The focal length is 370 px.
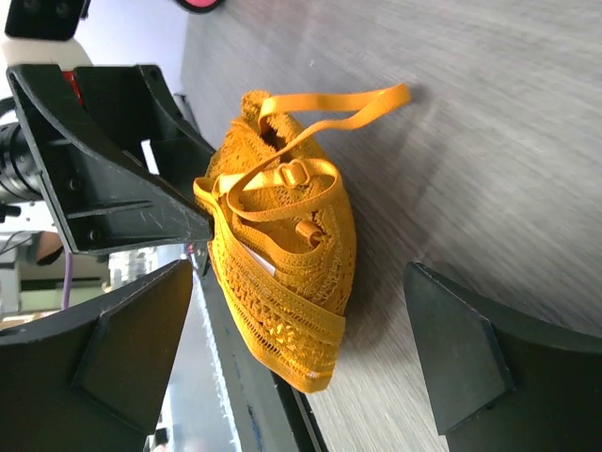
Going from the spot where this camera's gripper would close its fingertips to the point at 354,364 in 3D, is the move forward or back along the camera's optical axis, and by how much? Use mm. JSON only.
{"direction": "forward", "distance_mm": 48}

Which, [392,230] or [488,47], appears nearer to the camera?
[488,47]

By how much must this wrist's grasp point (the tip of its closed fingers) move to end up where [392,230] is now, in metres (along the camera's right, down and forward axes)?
(0.045, -0.016, 0.024)

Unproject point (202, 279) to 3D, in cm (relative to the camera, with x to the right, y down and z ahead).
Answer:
(-13.0, 7.0, 47.8)

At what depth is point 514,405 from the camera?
2.86 inches

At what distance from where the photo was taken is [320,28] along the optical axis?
0.772 feet

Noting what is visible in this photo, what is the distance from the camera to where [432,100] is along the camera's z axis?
15.4 cm

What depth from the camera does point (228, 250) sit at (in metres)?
0.171

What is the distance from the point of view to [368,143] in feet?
0.625

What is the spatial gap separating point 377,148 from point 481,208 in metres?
0.066

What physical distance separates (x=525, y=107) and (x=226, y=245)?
0.129 meters

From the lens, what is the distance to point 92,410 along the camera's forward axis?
0.080 metres

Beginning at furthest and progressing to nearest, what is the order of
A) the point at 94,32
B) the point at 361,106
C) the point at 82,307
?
the point at 94,32 > the point at 361,106 > the point at 82,307

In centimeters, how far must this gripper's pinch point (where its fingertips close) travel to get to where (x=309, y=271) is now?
0.8

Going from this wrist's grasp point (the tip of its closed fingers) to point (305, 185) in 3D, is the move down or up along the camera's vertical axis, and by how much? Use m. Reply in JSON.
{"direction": "up", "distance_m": 0.035}

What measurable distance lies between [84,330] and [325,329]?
0.321 ft

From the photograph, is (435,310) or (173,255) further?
(173,255)

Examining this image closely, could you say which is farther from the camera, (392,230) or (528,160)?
(392,230)

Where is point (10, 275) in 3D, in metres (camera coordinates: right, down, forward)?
(-0.623, 0.106, 0.778)

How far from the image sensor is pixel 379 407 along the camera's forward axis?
0.585 ft

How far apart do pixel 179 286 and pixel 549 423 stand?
11.4cm

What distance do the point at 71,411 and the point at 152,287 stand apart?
43mm

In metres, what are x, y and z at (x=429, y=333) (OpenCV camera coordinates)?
(0.042, 0.036, 0.121)

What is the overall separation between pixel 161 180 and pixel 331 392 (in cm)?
15.5

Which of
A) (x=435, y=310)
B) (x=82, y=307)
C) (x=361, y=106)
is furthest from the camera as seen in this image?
(x=361, y=106)

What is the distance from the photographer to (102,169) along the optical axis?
19.7 centimetres

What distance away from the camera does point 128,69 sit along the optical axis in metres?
0.243
